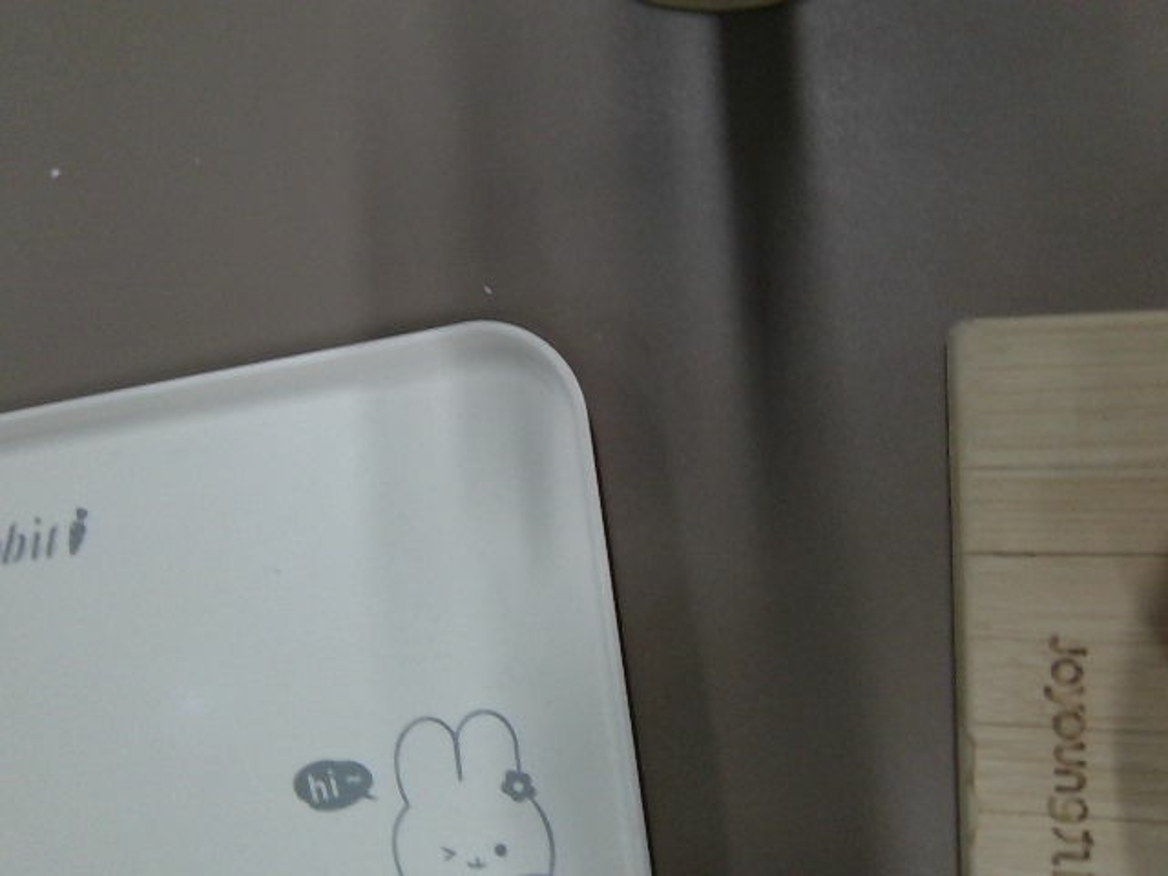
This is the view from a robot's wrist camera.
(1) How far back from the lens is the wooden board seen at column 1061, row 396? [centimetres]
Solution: roughly 22 centimetres
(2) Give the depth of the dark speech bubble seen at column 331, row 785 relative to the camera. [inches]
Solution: roughly 11 inches
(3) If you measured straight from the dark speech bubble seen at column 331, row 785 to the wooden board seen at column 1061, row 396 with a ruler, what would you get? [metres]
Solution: roughly 0.25 metres
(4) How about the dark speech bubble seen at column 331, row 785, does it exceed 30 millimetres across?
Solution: no
